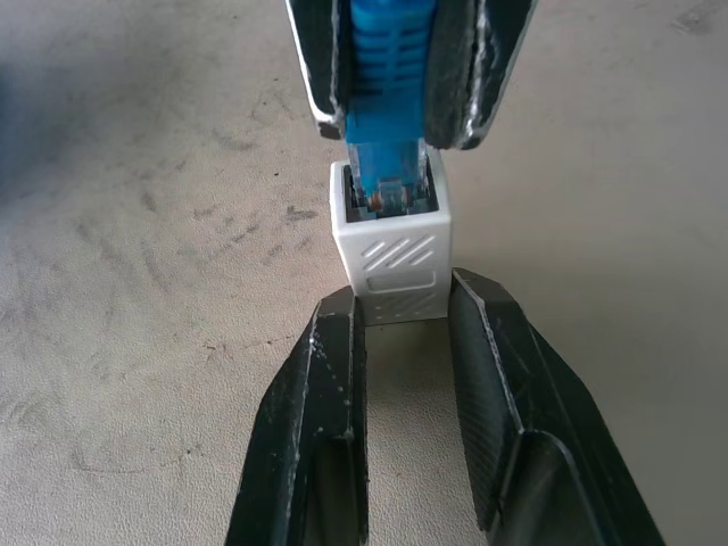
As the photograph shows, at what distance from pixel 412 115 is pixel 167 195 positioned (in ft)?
0.28

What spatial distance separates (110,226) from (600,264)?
0.12 m

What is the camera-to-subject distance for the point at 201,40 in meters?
0.16

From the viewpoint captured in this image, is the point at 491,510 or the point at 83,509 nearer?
the point at 491,510

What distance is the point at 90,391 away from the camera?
9.9 centimetres

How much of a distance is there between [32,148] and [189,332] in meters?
0.09

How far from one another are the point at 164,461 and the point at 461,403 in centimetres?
6.1

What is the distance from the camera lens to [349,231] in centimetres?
7.9

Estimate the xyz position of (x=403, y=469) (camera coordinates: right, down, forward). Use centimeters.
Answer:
(0.8, 3.8, 8.7)

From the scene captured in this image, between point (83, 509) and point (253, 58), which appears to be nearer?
point (83, 509)

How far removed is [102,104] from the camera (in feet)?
0.48

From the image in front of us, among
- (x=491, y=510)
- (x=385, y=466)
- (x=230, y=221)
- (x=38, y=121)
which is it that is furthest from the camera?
(x=38, y=121)

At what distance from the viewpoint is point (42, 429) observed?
0.315 feet

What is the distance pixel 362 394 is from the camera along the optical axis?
66 mm

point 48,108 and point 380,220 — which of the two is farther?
point 48,108

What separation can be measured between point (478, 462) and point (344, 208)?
4.8cm

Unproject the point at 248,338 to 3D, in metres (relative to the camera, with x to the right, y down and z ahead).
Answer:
(-0.026, 0.015, 0.103)

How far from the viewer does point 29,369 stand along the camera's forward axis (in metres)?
0.10

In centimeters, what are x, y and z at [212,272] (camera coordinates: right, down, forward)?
(-3.8, -0.1, 11.1)

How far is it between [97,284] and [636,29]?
0.18 metres

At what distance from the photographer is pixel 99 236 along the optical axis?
0.12 m

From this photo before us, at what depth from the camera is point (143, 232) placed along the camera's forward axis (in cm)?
11.9

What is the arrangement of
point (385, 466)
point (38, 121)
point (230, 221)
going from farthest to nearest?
point (38, 121) → point (230, 221) → point (385, 466)
